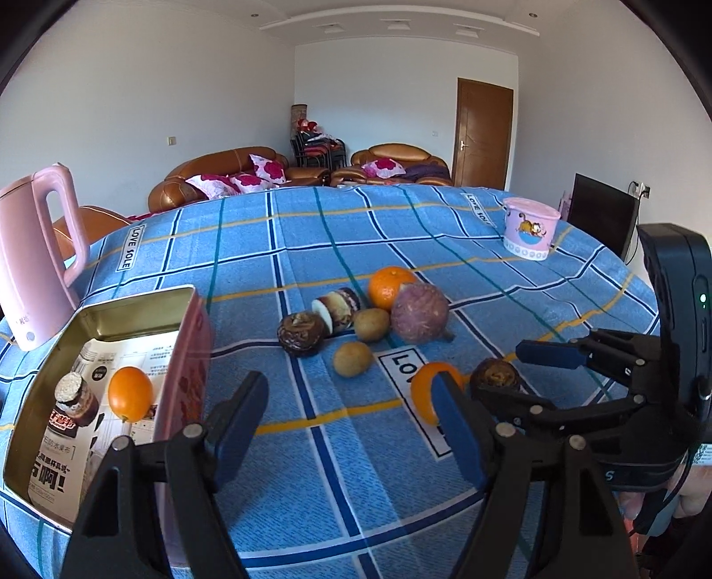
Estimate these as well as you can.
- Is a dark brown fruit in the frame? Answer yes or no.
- yes
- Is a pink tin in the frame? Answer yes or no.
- yes
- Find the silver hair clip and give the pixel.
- I can't spot any silver hair clip.
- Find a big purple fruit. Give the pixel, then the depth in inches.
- (419, 312), 7.3 in
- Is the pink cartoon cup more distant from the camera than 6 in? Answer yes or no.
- yes
